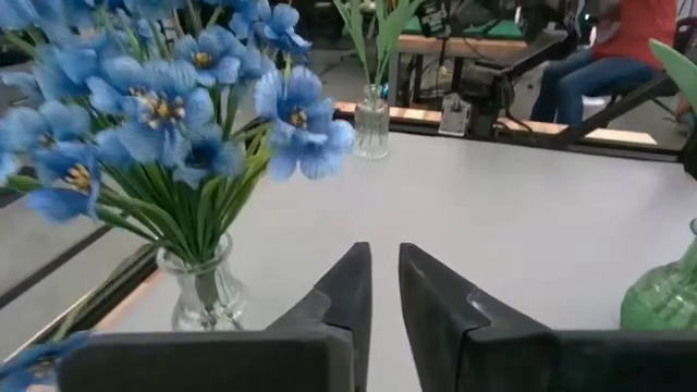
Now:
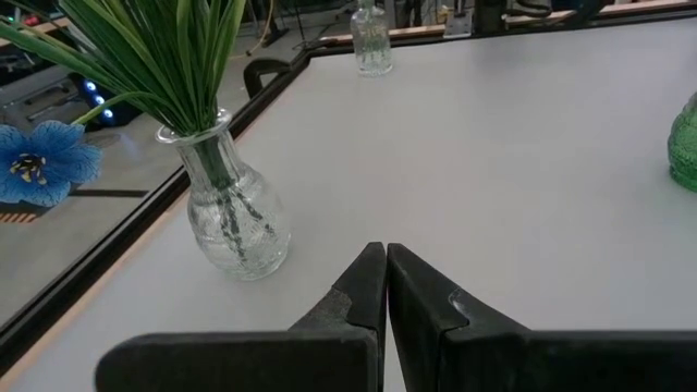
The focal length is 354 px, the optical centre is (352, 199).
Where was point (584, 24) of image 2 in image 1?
[565, 147]
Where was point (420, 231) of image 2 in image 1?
[391, 358]
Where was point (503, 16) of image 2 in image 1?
[494, 125]
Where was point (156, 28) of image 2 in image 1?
[180, 195]
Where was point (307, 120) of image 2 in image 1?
[299, 198]
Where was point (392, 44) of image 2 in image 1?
[390, 128]
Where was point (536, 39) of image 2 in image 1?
[522, 151]
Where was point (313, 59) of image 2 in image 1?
hidden
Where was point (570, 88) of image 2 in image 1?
[546, 216]
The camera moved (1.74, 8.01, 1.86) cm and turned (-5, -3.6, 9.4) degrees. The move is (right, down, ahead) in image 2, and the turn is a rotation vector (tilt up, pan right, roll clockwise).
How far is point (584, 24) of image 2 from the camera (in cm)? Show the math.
Same point in image 1: (565, 147)
Lens distortion: small
Corrected for the turn = (565, 147) rotated by (5, 3.6, -9.4) degrees = (587, 74)
Disparity in y = 74 − 24 = 50 px
Pixels from centre = 74 − 199 = -125 px
Depth = (focal length × move down − pixels from centre × move ahead) ÷ disparity = (354 × 8.01 − (-125) × 1.86) ÷ 50 = (2835.54 − (-232.5)) ÷ 50 = 3068.04 ÷ 50 = 61.4 cm
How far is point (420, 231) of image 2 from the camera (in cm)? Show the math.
Same point in image 1: (391, 358)
Lens distortion: small
Corrected for the turn = (391, 358) rotated by (5, 3.6, -9.4) degrees = (434, 314)
Disparity in y = 314 − 231 = 83 px
Pixels from centre = 314 − 199 = 115 px
Depth = (focal length × move down − pixels from centre × move ahead) ÷ disparity = (354 × 8.01 − 115 × 1.86) ÷ 83 = (2835.54 − 213.9) ÷ 83 = 2621.64 ÷ 83 = 31.6 cm
